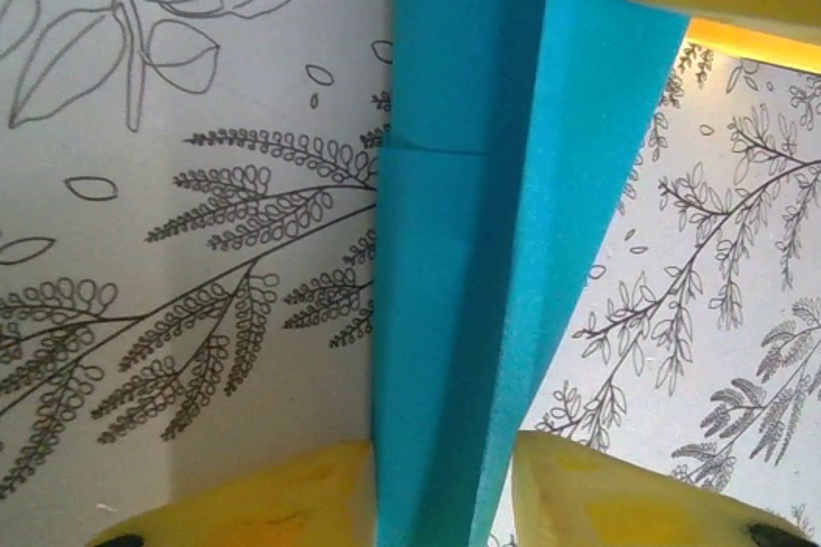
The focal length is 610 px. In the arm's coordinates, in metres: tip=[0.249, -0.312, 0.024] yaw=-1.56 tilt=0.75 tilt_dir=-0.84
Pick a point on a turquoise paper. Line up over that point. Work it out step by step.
Turquoise paper: pixel (528, 74)
Where the gripper would land: (443, 464)
Offset right in the image ≈ 0.004 m
Offset up in the image ≈ 0.057 m
Image right, in the arm's axes = (cos(yaw), sin(yaw)) = (cos(-1.56), sin(-1.56)) = (0.011, -1.000)
Image up, in the arm's axes = (-sin(yaw), cos(yaw)) = (1.000, 0.011)
Move = offset right × image right + offset up × image up = 0.004 × (0.011, -1.000) + 0.057 × (1.000, 0.011) = (0.057, -0.003) m
New position = tip + move = (0.249, -0.312) + (0.057, -0.003) = (0.306, -0.315) m
Distance to move = √(0.057² + (-0.003)²) = 0.057 m
Lined up to begin with (within 0.02 m)? 0.057 ≥ 0.02, so no
